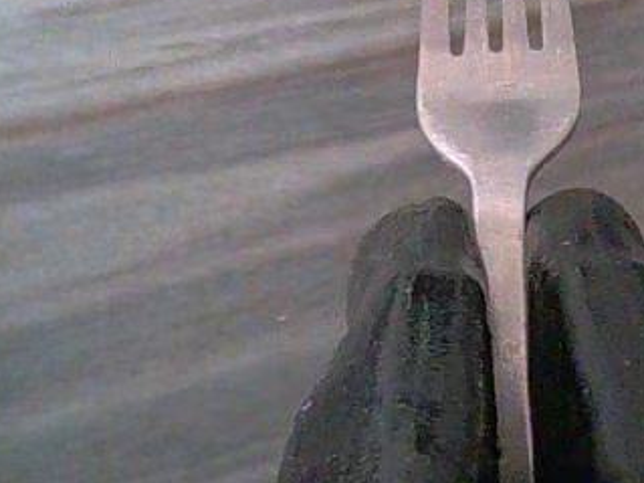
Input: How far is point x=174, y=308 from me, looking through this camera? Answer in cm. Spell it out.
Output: Sixteen centimetres.
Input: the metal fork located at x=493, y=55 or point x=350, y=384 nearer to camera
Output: Point x=350, y=384.
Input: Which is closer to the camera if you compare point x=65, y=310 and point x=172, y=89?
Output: Point x=65, y=310.
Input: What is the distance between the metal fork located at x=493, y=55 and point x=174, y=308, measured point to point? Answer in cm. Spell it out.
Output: Eight centimetres.
